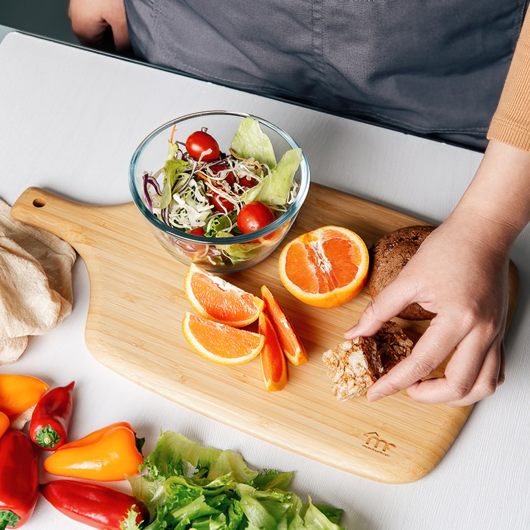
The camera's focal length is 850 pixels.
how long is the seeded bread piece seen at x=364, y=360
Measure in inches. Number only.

3

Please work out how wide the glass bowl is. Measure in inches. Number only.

6

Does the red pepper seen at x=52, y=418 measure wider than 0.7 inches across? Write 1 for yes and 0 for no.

1

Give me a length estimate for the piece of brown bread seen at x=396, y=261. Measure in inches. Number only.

3

